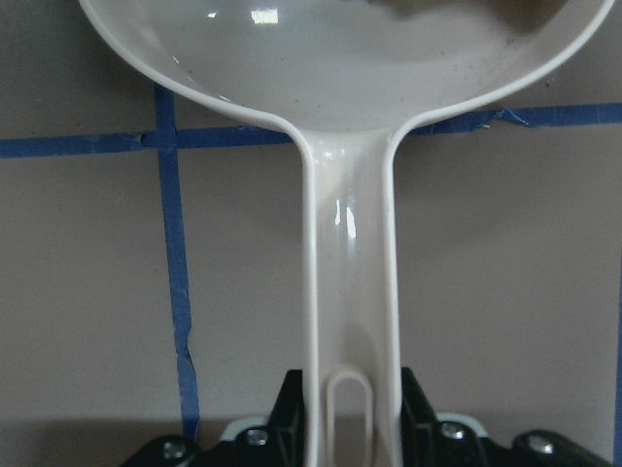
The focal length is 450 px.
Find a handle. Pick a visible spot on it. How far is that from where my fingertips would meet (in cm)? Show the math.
Where the fingertips would meet: pixel (346, 397), depth ≈ 16.0 cm
Handle: pixel (351, 274), depth ≈ 14.8 cm
Forward = object depth − fingertip depth = 14.8 − 16.0 = -1.2 cm
Right of the fingertips ≈ 0.1 cm
Down from the fingertips ≈ -4.5 cm
Total distance = √(forward² + right² + down²) = √((-1.2)² + 0.1² + (-4.5)²) = 4.7 cm
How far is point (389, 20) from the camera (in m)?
0.210
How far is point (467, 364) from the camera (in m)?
0.244
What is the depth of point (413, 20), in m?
0.209
